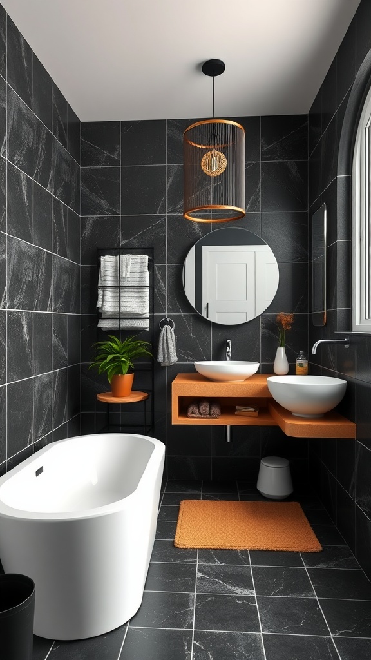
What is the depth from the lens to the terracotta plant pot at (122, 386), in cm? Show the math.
Opposite edges: (122, 374), (122, 397)
Real size across the view ≈ 16.7 cm
Size in the image = 397 - 374 = 23 px
Focal length ≈ 460 px
Distance = focal length * real size / size in the image = 460 * 16.7 / 23 = 334.0 cm
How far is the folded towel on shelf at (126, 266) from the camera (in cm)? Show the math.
Opposite edges: (125, 254), (125, 278)
Real size across the view ≈ 18.2 cm
Size in the image = 278 - 254 = 24 px
Distance = focal length * real size / size in the image = 460 * 18.2 / 24 = 348.8 cm
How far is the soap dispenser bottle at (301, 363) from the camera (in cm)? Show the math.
Opposite edges: (301, 351), (301, 375)
Real size across the view ≈ 17.1 cm
Size in the image = 375 - 351 = 24 px
Distance = focal length * real size / size in the image = 460 * 17.1 / 24 = 327.8 cm
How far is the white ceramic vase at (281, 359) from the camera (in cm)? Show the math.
Opposite edges: (281, 347), (281, 375)
Real size across the view ≈ 21.0 cm
Size in the image = 375 - 347 = 28 px
Distance = focal length * real size / size in the image = 460 * 21.0 / 28 = 345.0 cm
